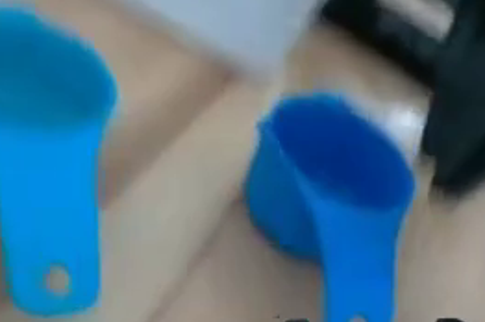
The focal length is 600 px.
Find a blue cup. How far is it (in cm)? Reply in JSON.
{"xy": [356, 187], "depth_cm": 30.4}
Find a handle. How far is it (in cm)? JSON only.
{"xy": [43, 171], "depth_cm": 21.0}
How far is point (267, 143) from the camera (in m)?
0.272
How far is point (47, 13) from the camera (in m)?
0.332
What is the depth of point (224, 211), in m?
0.293
